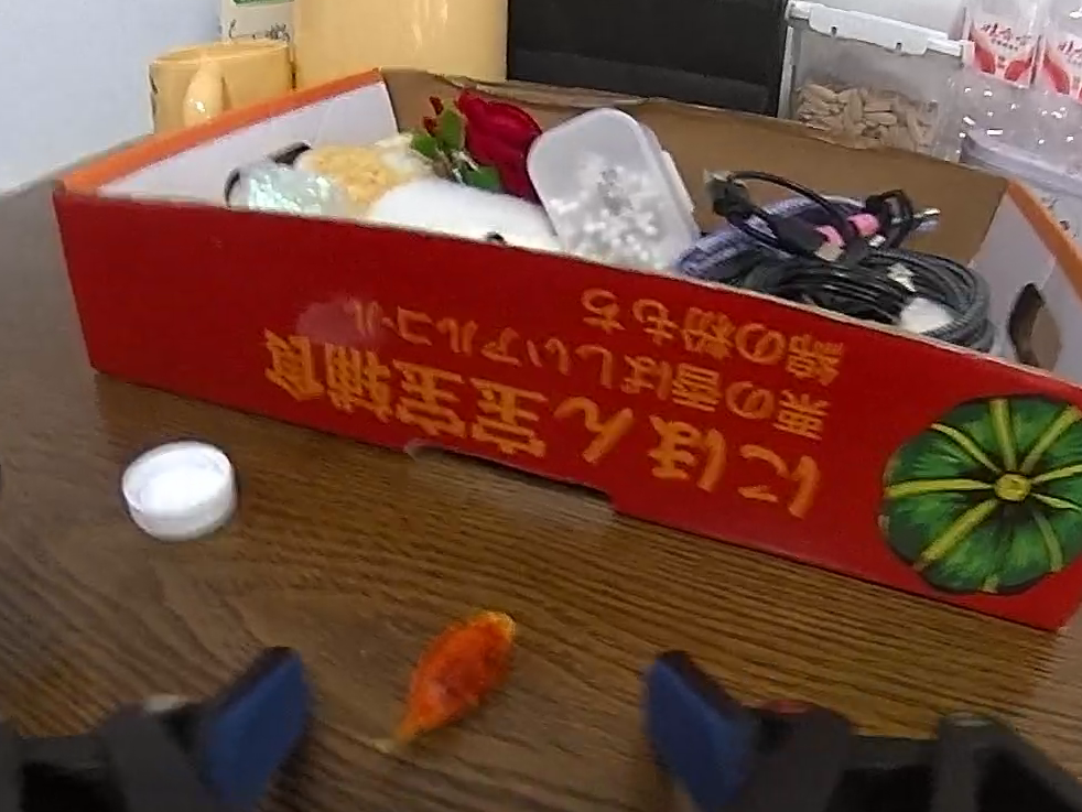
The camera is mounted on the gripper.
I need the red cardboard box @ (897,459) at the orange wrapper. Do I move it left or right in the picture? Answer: left
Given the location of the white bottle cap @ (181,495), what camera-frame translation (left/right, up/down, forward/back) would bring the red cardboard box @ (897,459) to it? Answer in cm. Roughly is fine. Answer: left 18, then down 1, then forward 3
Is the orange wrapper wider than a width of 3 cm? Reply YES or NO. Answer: NO
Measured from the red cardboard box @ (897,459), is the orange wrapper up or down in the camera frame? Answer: down
